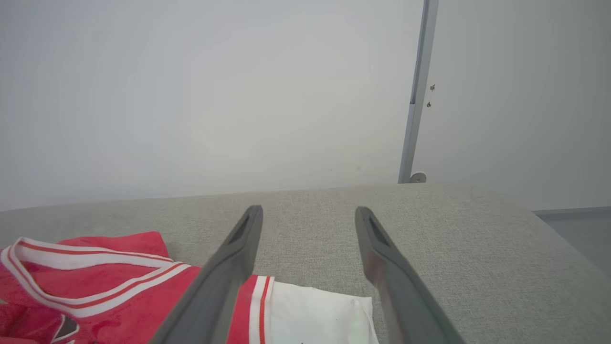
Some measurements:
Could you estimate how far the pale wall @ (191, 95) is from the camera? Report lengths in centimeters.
47 cm.
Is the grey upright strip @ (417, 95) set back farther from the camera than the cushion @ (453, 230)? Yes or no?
Yes.
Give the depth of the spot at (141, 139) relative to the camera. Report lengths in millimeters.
514 mm.
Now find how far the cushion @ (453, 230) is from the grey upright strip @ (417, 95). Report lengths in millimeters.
323 mm.
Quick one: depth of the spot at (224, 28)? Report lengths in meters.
0.42 m.
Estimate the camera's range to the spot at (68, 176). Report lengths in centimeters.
56 cm.
